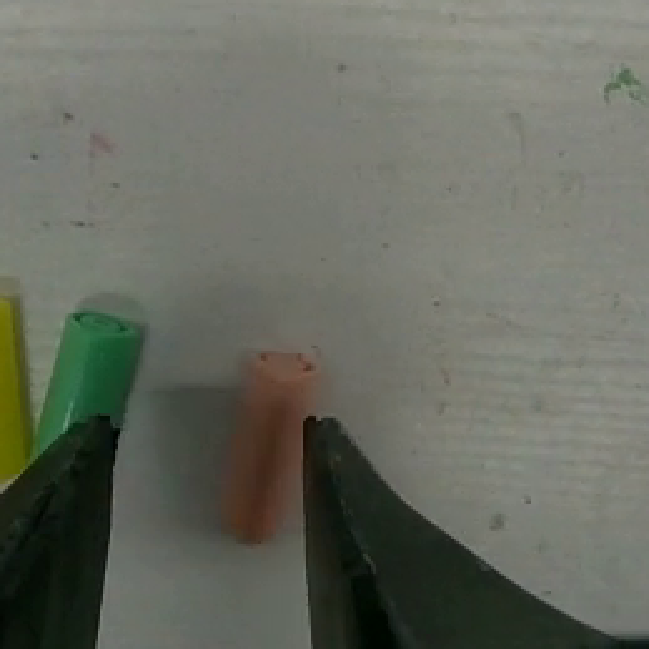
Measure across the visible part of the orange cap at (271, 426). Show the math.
True span: about 3.4 cm
Edge pixels: (251, 543), (285, 353)
Span in the image = sqrt((285 - 251)^2 + (543 - 353)^2) = 193 px
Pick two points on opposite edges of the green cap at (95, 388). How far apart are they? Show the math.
True span: about 1.3 cm
Edge pixels: (50, 376), (125, 396)
Span in the image = sqrt((125 - 50)^2 + (396 - 376)^2) = 78 px
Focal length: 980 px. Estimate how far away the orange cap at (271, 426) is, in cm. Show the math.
Distance from the camera = focal length * true span / span in the image = 980 * 3.4 / 193 = 17.3 cm
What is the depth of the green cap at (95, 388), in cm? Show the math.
Distance from the camera = focal length * true span / span in the image = 980 * 1.3 / 78 = 16.3 cm
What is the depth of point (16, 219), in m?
0.16
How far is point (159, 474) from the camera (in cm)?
17.0
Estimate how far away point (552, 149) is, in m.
0.16
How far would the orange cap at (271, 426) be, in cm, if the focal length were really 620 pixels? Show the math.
Distance from the camera = focal length * true span / span in the image = 620 * 3.4 / 193 = 10.9 cm
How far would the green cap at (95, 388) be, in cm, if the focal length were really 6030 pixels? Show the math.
Distance from the camera = focal length * true span / span in the image = 6030 * 1.3 / 78 = 100.5 cm
